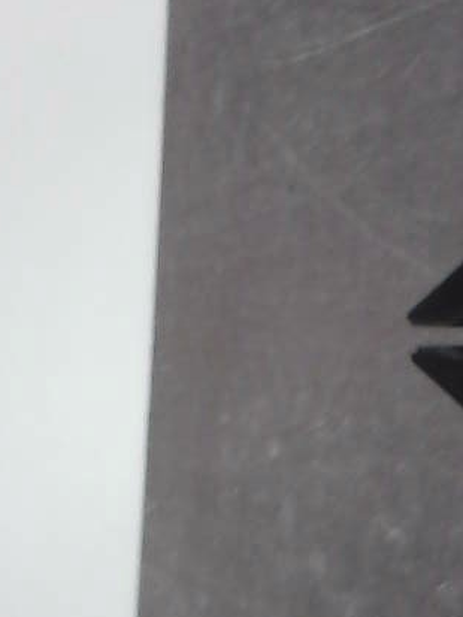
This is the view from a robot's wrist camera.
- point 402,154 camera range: 37.7 cm
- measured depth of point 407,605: 33.7 cm
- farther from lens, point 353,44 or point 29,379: point 29,379
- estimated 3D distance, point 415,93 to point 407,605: 27.3 cm
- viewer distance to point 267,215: 51.6 cm
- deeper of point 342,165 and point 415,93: point 342,165
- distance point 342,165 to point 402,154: 5.9 cm
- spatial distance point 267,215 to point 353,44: 13.6 cm
